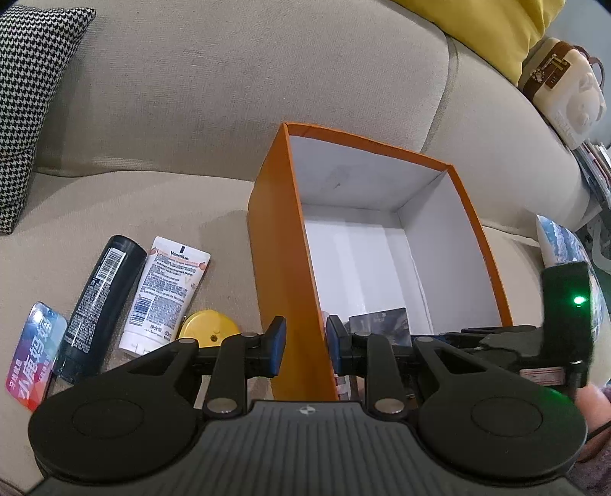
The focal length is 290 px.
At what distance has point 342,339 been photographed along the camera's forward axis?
0.104 meters

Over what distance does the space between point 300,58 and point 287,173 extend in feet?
0.590

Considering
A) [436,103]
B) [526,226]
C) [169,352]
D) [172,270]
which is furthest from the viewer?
[526,226]

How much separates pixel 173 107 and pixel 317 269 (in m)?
0.250

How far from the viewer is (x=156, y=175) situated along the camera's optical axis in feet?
1.011

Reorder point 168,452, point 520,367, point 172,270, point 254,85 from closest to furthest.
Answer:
1. point 168,452
2. point 520,367
3. point 172,270
4. point 254,85

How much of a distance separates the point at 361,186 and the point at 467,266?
0.154 metres

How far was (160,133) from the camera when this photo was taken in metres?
0.280

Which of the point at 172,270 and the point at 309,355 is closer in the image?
the point at 309,355

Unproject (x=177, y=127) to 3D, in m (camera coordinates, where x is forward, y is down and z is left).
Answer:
(0.281, -0.149, 0.154)

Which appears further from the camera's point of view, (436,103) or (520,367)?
(436,103)

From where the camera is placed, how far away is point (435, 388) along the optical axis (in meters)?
0.064

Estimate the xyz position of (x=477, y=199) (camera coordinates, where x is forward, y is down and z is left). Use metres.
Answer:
(0.483, -0.108, -0.341)

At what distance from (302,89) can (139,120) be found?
0.649ft

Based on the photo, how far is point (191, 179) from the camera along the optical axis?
324 mm

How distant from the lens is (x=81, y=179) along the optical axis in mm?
265

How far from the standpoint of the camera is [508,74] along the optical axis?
36.4 centimetres

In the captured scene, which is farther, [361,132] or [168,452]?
[361,132]

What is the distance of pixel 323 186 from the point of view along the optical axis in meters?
0.302

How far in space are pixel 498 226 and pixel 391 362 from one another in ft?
2.099

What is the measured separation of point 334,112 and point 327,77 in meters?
0.048

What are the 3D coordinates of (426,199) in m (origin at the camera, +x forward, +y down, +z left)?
(0.332, -0.069, -0.152)

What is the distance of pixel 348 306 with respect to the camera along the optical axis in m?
0.294
